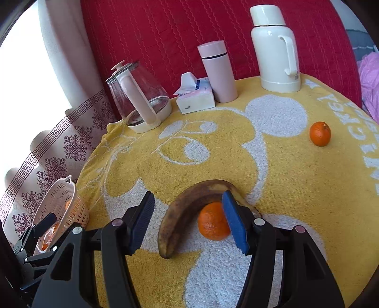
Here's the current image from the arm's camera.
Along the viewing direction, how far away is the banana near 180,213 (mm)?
155
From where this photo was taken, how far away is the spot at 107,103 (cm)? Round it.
81
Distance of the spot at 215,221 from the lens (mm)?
126
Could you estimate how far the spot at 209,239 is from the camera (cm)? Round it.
13
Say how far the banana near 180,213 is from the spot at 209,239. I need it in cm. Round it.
4
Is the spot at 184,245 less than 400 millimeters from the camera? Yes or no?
Yes.
